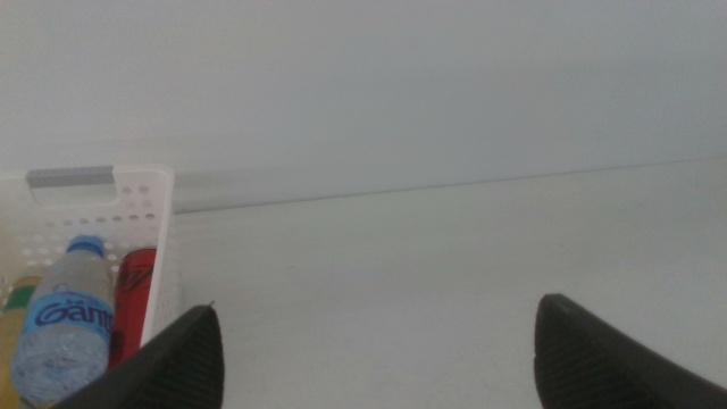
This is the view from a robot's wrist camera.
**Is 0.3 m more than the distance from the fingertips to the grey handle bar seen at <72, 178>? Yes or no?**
No

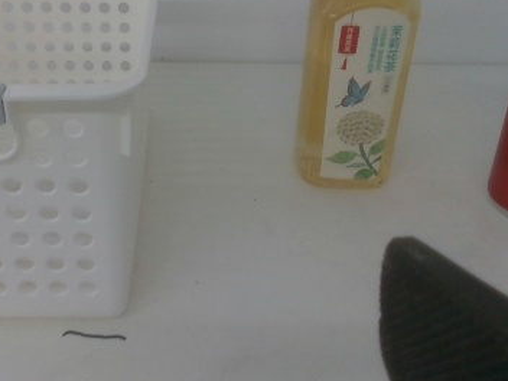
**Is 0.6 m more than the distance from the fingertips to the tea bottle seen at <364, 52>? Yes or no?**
Yes

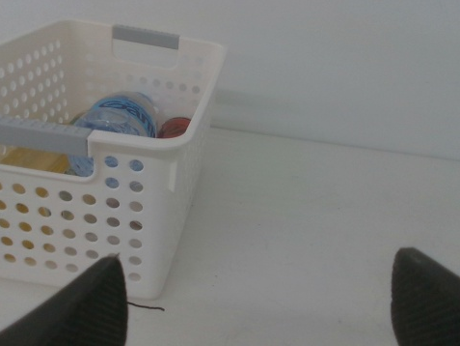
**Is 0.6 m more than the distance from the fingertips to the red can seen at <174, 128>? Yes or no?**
Yes

